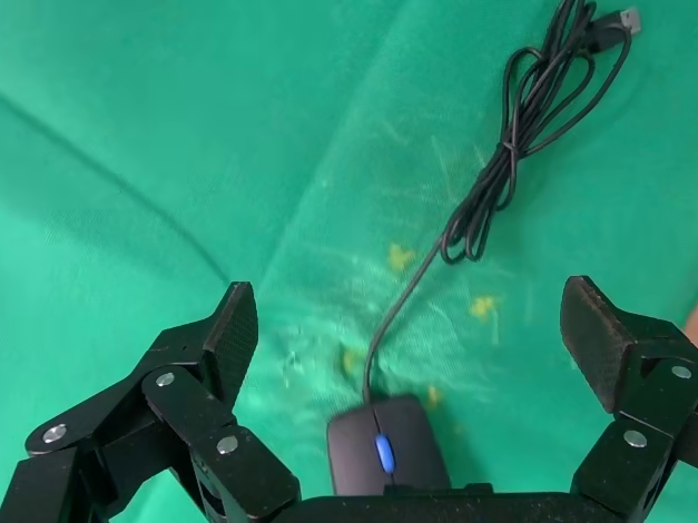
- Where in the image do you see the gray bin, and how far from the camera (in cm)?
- I can't spot any gray bin.
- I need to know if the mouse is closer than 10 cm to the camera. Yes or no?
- no
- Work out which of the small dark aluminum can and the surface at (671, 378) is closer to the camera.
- I can't find the small dark aluminum can in this picture.
